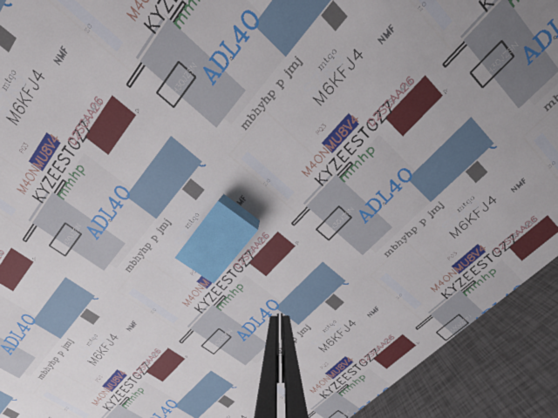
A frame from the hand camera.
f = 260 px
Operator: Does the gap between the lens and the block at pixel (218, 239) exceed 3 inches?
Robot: yes
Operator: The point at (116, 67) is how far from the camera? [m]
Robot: 0.179
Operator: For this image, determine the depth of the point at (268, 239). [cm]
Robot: 21.6
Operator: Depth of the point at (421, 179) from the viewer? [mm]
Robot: 204
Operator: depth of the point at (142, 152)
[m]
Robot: 0.195
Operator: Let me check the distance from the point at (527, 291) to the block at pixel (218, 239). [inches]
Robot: 23.3
